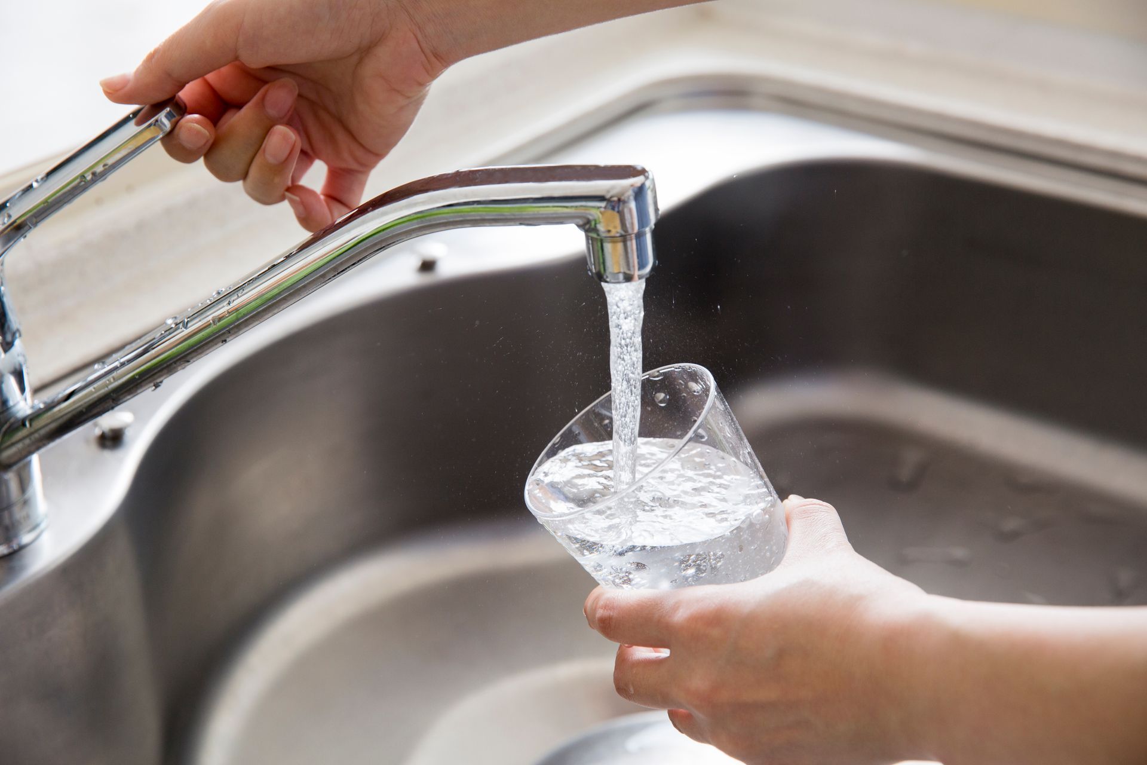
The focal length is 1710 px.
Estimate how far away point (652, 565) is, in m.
0.586
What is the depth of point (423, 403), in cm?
83.3
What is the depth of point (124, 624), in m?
0.699
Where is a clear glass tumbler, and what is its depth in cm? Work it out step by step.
Location: (668, 492)
Edge pixels: (530, 471), (782, 510)
Apparent size = √((782 - 530)² + (510 - 471)²) = 255 px
Actual size ≈ 8.8 cm
Distance = focal length · actual size / apparent size = 1710 · 8.8 / 255 = 59.0 cm
